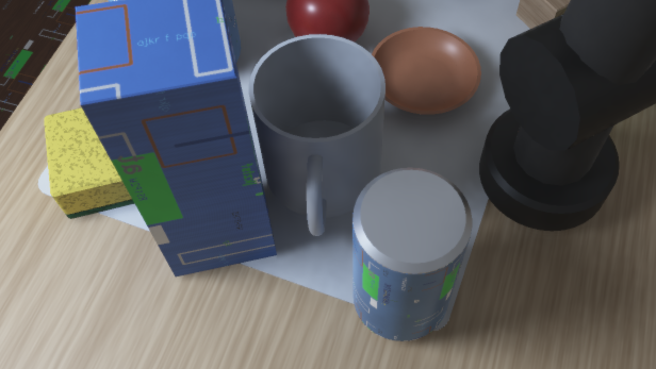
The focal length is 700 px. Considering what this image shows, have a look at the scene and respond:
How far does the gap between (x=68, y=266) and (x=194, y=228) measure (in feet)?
0.397

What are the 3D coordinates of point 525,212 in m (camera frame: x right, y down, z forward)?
(0.140, 0.020, 0.494)

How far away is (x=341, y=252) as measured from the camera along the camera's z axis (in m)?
0.508

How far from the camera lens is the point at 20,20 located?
177.0 centimetres

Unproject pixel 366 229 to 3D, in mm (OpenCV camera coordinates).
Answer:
(21, 24, 380)

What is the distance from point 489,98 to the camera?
574mm

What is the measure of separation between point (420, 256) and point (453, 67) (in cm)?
26.1

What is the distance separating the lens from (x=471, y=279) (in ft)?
1.624

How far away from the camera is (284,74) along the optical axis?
1.647 ft

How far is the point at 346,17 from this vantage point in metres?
0.557

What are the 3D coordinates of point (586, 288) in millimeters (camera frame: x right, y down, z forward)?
(182, 74, 488)

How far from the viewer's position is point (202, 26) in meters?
0.352

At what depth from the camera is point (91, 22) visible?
0.355 m

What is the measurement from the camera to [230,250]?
48.5cm
